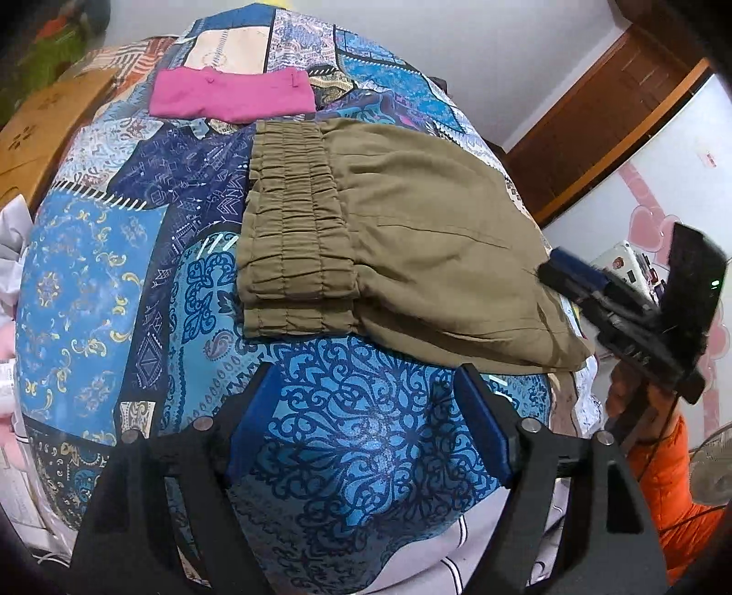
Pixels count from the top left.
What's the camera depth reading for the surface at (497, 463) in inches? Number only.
2.5
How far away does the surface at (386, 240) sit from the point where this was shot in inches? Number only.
5.3
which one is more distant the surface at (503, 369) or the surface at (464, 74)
surface at (464, 74)
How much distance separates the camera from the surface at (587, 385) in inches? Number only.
11.0
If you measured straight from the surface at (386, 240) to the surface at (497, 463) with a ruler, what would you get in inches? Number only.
4.2
